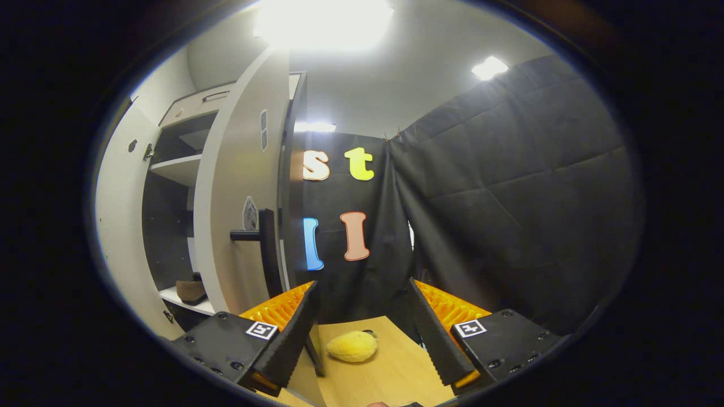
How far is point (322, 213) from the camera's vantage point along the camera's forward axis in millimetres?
926

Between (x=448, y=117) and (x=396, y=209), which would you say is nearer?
(x=448, y=117)

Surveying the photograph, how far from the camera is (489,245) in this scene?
575 mm

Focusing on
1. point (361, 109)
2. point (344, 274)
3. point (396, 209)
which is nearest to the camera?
point (344, 274)

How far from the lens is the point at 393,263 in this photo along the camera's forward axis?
3.300ft

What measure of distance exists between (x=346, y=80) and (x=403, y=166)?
101.3 centimetres

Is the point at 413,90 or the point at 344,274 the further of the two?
the point at 413,90

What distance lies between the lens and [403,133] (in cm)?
109.1

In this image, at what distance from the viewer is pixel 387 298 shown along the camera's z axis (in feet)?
3.132

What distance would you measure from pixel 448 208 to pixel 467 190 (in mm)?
137

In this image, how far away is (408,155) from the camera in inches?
41.21

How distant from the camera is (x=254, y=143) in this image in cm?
18.1

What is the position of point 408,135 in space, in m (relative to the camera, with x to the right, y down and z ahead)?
(0.294, -0.525, 1.050)

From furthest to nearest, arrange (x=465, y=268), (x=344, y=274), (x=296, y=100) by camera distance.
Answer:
(x=344, y=274), (x=465, y=268), (x=296, y=100)

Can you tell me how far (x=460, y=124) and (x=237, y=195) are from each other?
2.965ft

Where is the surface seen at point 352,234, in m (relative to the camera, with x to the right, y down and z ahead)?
(-0.052, 0.169, 0.974)

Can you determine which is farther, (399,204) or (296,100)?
(399,204)

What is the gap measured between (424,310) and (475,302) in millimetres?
794

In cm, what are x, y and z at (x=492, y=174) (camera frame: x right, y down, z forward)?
(50.8, -14.7, 56.2)

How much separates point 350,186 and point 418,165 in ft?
1.357

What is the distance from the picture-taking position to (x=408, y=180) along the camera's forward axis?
104.8cm

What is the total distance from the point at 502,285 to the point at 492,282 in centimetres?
5.1

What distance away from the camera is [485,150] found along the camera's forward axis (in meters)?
0.580
